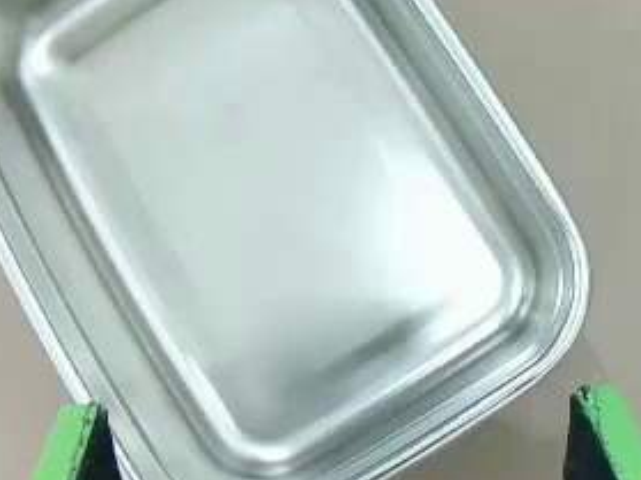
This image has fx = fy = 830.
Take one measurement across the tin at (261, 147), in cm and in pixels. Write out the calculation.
True size ≈ 13.0 cm
Endpoints: (22, 300), (448, 29)
Apparent size = √((448 − 22)² + (300 − 29)²) = 505 px
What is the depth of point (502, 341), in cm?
24.1
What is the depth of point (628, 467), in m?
0.114
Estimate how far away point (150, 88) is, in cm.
25.9
